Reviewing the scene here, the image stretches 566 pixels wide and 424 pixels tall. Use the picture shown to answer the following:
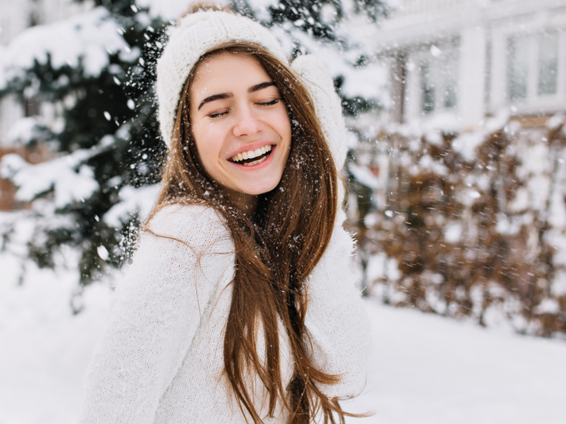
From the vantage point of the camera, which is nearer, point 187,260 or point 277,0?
point 187,260

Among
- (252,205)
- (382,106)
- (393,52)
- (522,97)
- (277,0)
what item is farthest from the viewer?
(522,97)

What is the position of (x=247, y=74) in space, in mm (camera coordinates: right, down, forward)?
(-87, -334, 1084)

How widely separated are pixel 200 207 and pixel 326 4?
4.19 feet

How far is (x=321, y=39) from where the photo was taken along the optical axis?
1.60m

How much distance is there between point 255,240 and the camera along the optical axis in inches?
45.6

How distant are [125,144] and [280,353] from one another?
81.6 inches

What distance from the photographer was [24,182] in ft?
10.1

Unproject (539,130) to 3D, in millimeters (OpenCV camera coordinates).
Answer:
(2496, -792, 4532)

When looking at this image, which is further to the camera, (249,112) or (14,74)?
(14,74)

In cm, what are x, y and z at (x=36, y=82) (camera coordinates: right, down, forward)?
(-181, -95, 318)

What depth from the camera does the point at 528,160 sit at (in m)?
4.40

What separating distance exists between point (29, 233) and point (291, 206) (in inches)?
122

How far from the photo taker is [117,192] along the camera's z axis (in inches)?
119

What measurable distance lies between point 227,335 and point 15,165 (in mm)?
3084

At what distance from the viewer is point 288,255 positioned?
1165mm

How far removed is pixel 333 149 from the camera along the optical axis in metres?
1.27

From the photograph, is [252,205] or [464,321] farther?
[464,321]

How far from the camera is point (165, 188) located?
3.88 ft

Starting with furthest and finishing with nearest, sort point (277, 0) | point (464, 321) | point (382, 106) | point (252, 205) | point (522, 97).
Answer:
point (522, 97) → point (464, 321) → point (382, 106) → point (277, 0) → point (252, 205)

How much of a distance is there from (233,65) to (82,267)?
235 cm

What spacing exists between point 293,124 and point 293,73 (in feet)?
0.43

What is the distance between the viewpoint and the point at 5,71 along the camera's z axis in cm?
309
